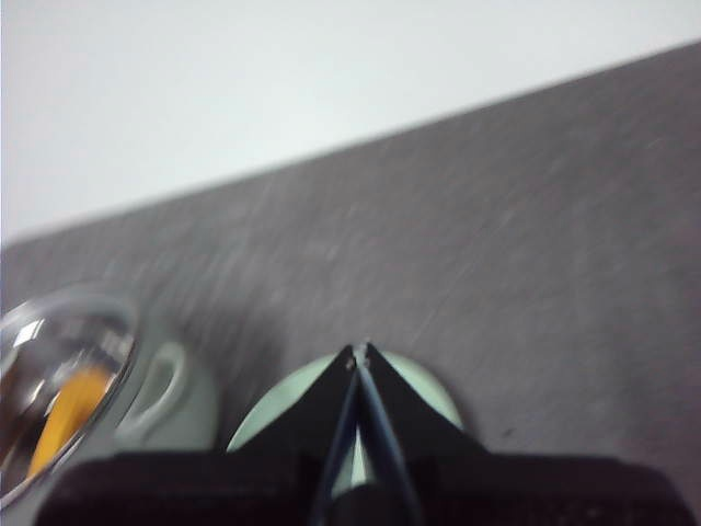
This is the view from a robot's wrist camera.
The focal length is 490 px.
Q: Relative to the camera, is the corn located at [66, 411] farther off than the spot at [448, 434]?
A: yes
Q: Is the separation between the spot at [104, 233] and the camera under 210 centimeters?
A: yes
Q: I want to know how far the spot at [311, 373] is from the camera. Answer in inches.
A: 17.4 inches
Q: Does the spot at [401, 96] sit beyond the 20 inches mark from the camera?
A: yes
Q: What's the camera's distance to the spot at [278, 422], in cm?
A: 8.9 centimeters
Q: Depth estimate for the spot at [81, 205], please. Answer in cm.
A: 98.1 centimeters
